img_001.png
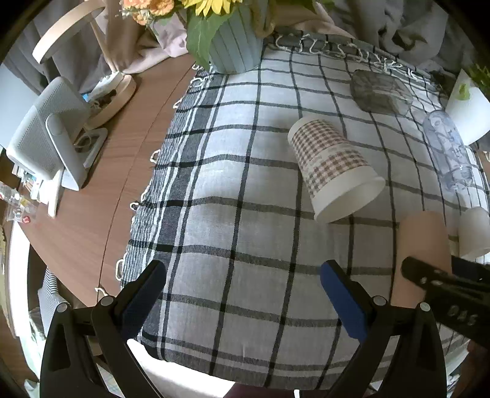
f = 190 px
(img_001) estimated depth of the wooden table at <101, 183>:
0.246 m.
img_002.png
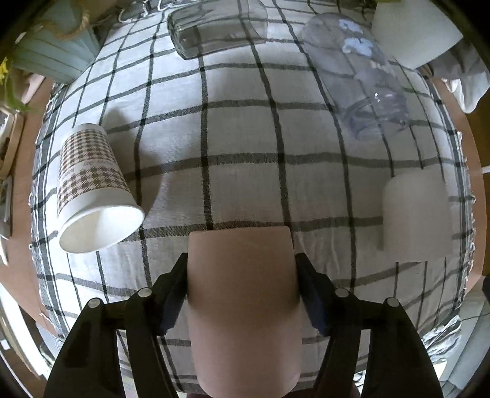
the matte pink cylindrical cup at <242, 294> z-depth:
0.083 m.
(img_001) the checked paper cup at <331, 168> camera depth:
0.130 m.
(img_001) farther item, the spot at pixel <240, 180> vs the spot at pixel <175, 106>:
The spot at pixel <175, 106>.
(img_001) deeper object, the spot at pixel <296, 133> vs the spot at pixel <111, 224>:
The spot at pixel <111, 224>.
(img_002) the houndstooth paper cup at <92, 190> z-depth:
0.086 m.
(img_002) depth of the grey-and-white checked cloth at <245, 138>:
0.141 m.
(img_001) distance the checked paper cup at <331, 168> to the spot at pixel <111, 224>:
0.270 m.
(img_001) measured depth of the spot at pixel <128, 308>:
0.062 m.
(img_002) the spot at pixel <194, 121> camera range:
0.143 m.
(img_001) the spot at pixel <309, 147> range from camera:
0.151 m.
